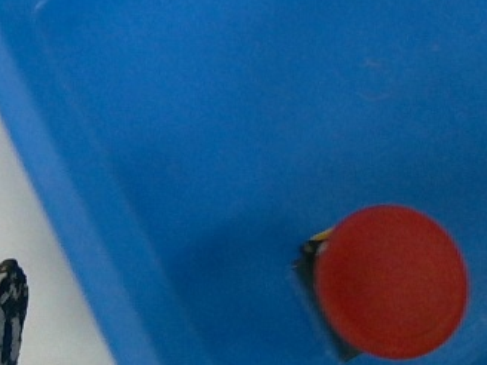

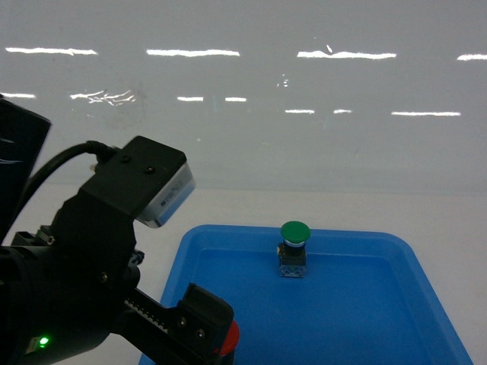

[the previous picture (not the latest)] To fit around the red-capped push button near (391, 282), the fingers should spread 3.8 cm.
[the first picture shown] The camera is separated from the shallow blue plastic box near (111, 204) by 22.7 cm.
